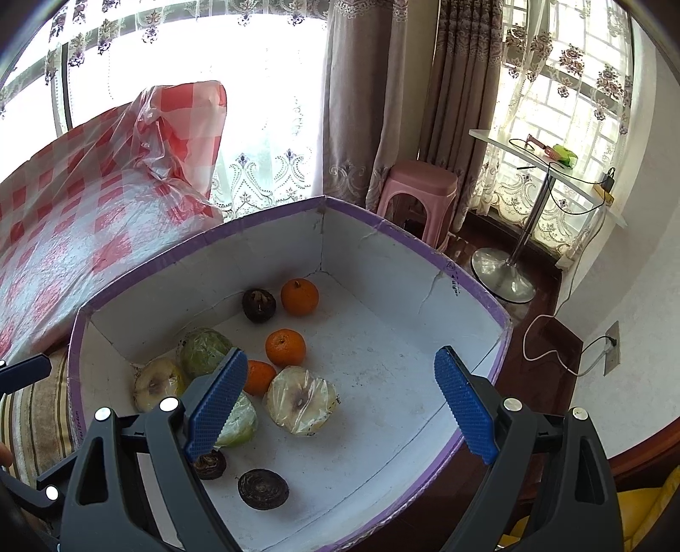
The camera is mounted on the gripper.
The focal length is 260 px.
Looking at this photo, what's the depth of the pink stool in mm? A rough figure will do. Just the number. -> 959
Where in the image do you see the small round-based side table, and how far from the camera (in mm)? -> (528,230), 1029 mm
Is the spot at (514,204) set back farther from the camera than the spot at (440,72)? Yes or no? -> Yes.
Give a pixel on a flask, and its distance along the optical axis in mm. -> No flask visible.
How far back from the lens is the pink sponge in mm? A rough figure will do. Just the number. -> Not found.
